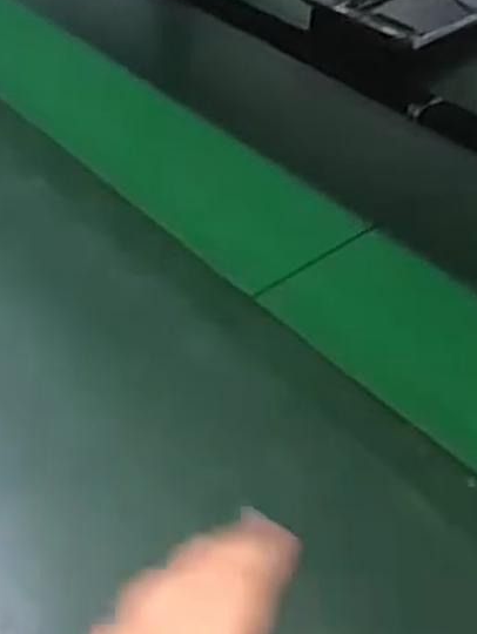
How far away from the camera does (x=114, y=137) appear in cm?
79.7

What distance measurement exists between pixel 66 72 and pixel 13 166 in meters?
0.12

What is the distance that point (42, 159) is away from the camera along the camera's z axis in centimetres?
76.8

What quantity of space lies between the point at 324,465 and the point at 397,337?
0.18m

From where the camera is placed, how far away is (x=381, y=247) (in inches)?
28.08

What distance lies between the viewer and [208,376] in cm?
60.7

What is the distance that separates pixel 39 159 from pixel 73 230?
0.330 feet

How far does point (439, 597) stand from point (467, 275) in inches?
14.67

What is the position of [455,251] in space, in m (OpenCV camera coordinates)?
(0.194, -0.061, 0.809)

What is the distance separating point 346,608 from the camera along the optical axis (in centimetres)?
49.9

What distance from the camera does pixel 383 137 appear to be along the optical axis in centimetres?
81.7

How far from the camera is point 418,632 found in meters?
0.50

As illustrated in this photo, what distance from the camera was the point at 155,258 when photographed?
2.220ft

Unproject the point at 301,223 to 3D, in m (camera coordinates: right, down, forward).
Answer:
(0.052, -0.079, 0.741)

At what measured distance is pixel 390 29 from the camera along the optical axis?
93.8cm

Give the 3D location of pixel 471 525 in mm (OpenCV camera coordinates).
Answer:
(129, 114, 525)

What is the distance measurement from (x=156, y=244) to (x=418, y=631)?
0.33 m
